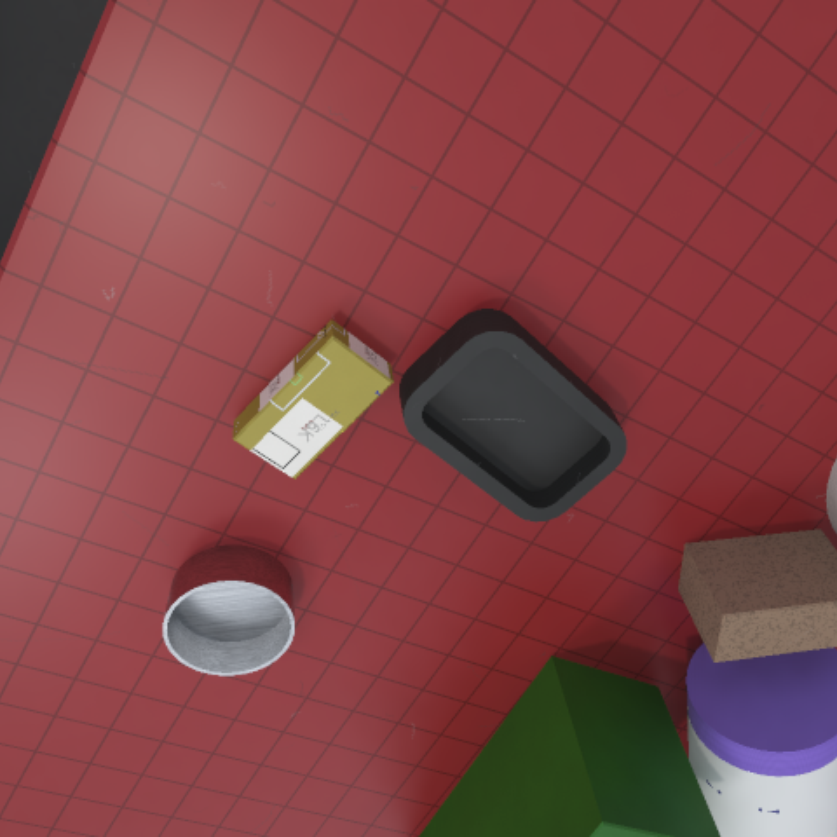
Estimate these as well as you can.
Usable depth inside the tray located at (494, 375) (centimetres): 1
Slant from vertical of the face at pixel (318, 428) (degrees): 90
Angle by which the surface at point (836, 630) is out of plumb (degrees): 90
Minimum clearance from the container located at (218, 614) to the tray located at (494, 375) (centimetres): 8
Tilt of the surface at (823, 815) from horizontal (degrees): 18
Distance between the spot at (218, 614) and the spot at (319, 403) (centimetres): 10
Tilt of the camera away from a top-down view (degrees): 32
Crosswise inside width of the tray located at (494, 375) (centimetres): 4
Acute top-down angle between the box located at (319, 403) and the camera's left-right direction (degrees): 47
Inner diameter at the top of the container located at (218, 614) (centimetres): 4
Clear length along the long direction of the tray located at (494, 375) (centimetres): 7
